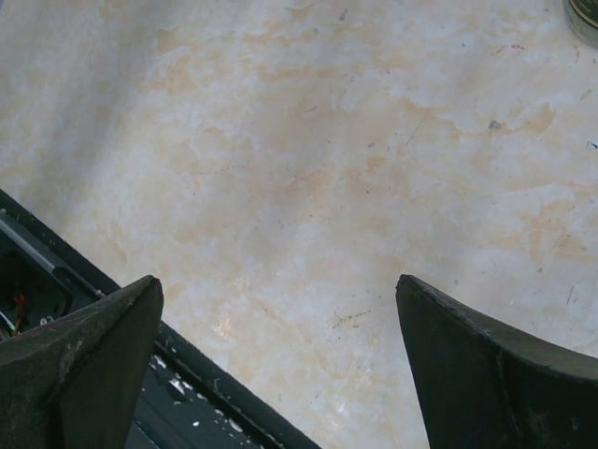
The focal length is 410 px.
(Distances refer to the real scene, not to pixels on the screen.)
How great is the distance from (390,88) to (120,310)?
0.885 ft

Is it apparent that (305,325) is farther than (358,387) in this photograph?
Yes

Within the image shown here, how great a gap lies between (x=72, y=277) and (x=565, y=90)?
1.562 ft

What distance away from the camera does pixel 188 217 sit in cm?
37.5

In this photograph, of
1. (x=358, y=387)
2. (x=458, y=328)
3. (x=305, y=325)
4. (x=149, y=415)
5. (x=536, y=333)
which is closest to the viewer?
(x=458, y=328)

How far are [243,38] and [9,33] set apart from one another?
1.256 feet

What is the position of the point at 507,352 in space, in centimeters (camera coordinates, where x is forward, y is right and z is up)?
(8.1, 4.2, -2.6)

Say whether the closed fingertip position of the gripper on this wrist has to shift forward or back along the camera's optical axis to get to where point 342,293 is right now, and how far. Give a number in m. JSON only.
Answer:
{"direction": "forward", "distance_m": 0.160}

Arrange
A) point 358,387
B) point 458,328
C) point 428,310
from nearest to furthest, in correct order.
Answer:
point 458,328 < point 428,310 < point 358,387

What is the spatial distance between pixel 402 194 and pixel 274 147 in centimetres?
11.7

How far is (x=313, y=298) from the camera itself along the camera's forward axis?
0.32 m

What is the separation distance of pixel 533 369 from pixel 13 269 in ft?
1.68

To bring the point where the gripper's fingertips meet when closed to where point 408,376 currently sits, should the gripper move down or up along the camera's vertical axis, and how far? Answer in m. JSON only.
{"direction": "down", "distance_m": 0.085}

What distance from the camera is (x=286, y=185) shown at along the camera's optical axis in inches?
13.35

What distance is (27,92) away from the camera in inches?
19.70

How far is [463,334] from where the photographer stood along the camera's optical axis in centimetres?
9.6

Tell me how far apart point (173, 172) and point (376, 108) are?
20.0cm

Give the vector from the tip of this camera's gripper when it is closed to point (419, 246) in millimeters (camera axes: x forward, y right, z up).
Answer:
(142, 93, 6)

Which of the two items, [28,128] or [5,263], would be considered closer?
[5,263]

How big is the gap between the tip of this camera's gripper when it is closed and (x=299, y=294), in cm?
17.8

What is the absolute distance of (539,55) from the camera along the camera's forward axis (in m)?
0.28

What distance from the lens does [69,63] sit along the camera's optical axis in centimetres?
47.3

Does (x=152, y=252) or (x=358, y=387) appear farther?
(x=152, y=252)

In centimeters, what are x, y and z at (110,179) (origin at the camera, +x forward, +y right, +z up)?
(42.2, -20.0, 4.8)

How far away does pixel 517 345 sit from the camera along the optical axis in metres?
0.09

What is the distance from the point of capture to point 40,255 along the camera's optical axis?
0.45 meters

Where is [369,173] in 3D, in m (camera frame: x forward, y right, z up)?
(0.312, 0.054, 0.039)
